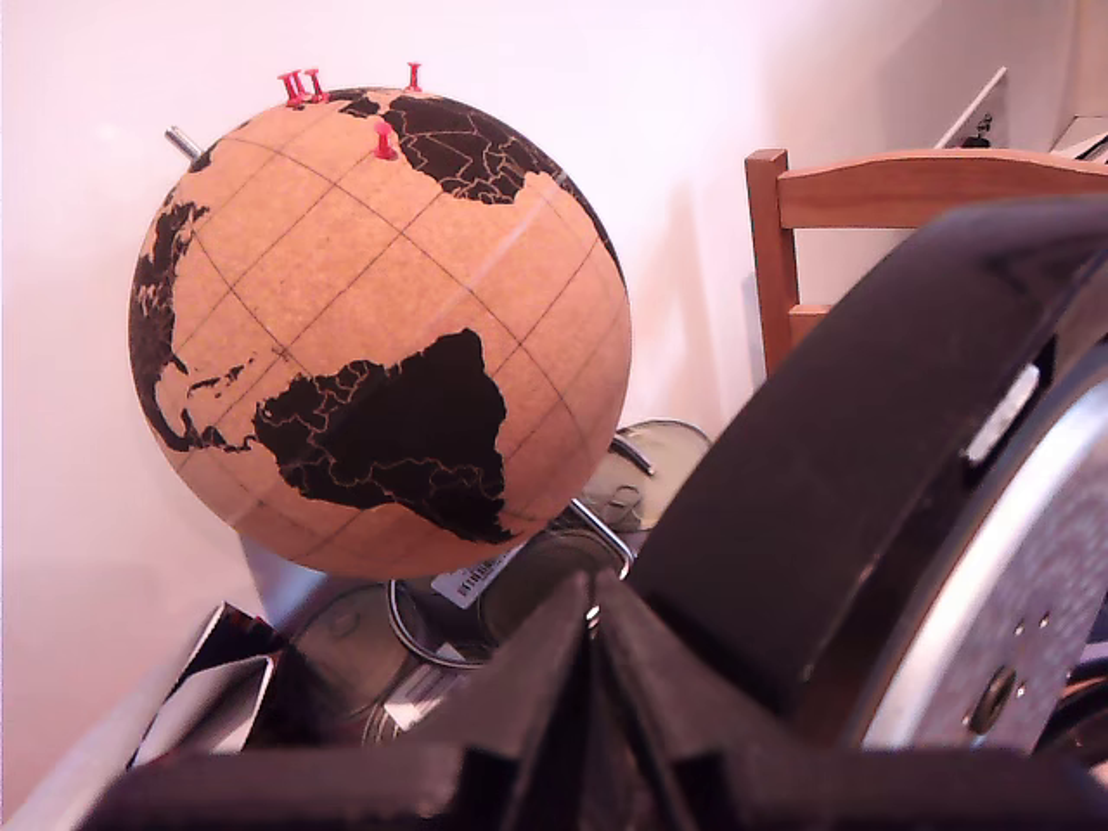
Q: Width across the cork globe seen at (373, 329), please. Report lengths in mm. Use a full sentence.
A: In reality, the cork globe seen at (373, 329) is 227mm wide.
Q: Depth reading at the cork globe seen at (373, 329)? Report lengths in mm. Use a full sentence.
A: The distance from the camera to the cork globe seen at (373, 329) is 302mm.
